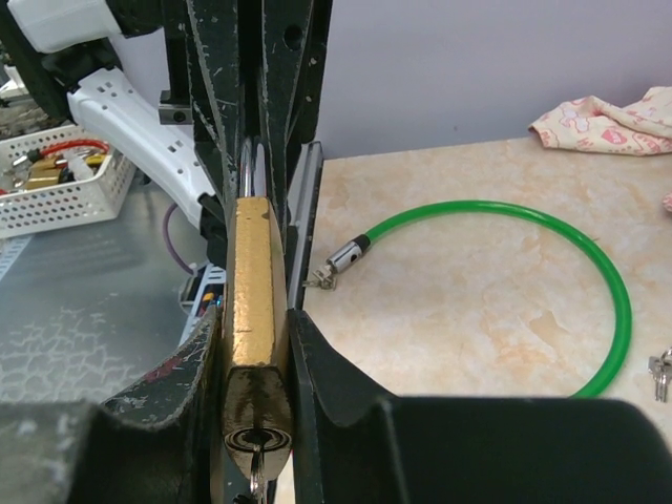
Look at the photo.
(1) Euclidean distance, fingertips → the brass padlock at (252, 263)?
Solution: The gap is 4.7cm.
